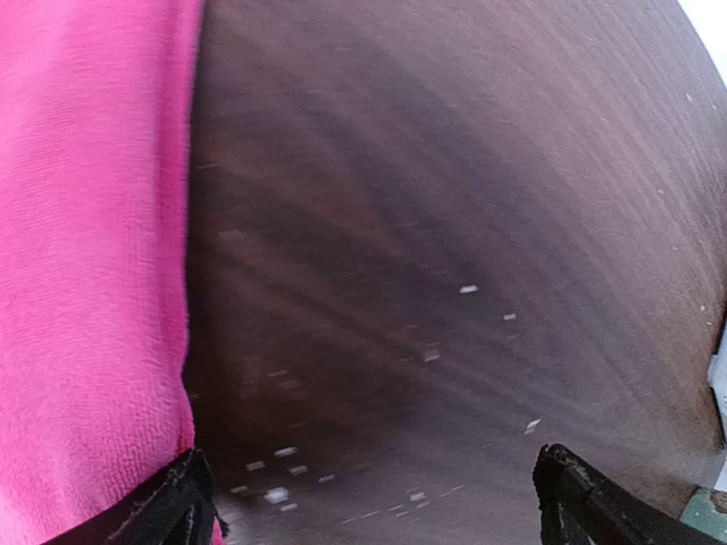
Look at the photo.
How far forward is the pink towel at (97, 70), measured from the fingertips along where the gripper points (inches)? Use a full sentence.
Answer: Projected onto the approach axis, the distance from the fingertips to the pink towel comes to 1.0 inches.
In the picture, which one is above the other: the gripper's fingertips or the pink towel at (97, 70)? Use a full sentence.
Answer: In the picture, the pink towel at (97, 70) is above the gripper's fingertips.
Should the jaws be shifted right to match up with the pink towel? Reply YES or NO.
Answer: NO
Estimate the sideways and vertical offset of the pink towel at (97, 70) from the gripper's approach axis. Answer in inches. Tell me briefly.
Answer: Move the gripper 2.9 inches left and 4.1 inches up.
